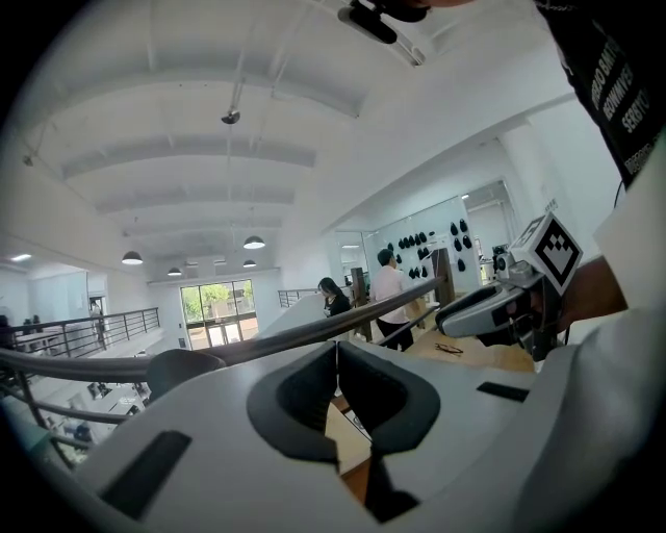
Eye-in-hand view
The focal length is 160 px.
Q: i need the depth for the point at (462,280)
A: It's roughly 261.8 cm from the lens.
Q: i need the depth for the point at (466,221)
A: It's roughly 243.5 cm from the lens.
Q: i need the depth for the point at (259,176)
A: It's roughly 311.1 cm from the lens.
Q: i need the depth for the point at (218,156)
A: It's roughly 217.2 cm from the lens.
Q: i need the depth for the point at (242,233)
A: It's roughly 511.1 cm from the lens.
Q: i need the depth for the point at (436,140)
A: It's roughly 114.9 cm from the lens.
